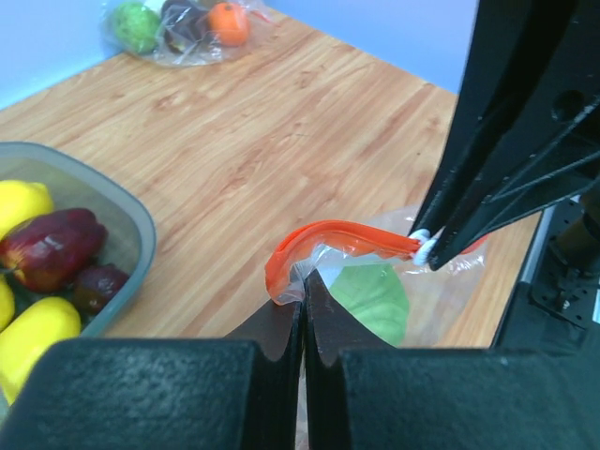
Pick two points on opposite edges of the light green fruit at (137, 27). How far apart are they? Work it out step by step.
Physical size ≈ 8.0 cm
Edge pixels: (110, 22), (157, 31)
Size in the image = √((157 - 110)² + (31 - 22)²) = 48 px
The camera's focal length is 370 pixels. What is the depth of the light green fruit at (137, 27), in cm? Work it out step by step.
Distance from the camera = focal length · physical size / size in the image = 370 · 8.0 / 48 = 61.7 cm
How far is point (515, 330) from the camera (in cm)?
40.6
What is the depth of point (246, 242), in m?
0.436
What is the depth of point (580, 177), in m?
0.155
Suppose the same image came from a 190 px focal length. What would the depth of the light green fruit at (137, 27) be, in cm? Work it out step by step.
Distance from the camera = focal length · physical size / size in the image = 190 · 8.0 / 48 = 31.7 cm
